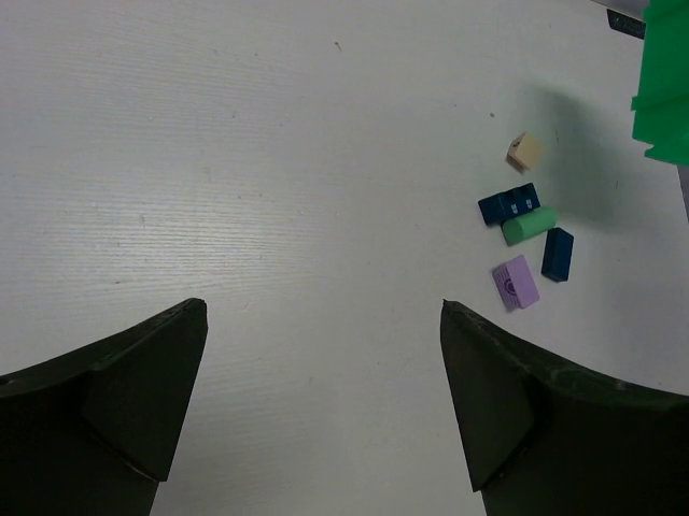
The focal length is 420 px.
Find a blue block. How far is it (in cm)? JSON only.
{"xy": [558, 242], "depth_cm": 50.1}
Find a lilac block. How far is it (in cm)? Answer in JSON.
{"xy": [512, 276], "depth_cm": 44.7}
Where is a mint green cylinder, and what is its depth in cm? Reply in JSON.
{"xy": [522, 228], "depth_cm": 45.7}
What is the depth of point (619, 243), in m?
0.572
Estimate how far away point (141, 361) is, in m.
0.101
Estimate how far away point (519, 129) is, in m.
0.521
